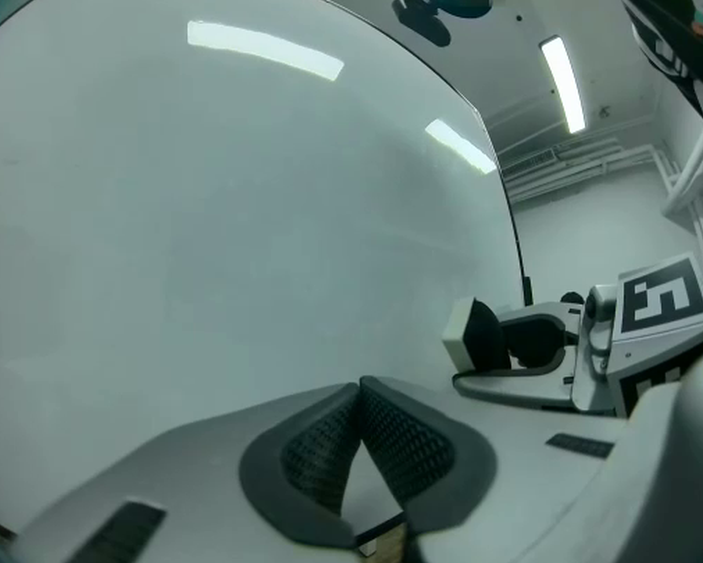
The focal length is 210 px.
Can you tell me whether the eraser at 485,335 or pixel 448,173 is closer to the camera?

eraser at 485,335

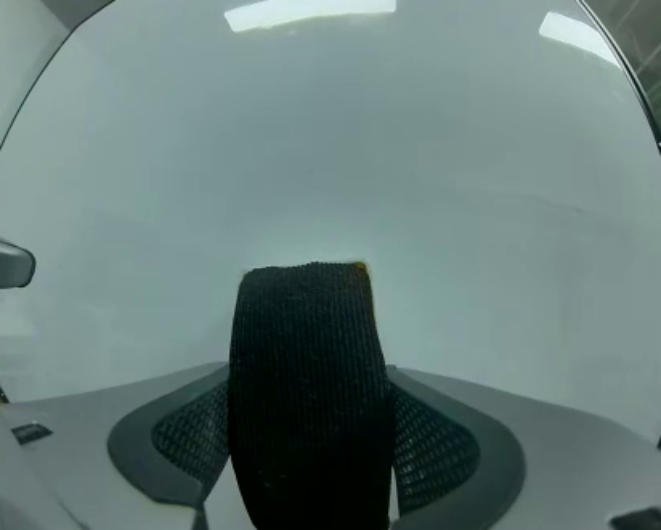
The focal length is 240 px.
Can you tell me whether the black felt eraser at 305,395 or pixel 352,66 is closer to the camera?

black felt eraser at 305,395

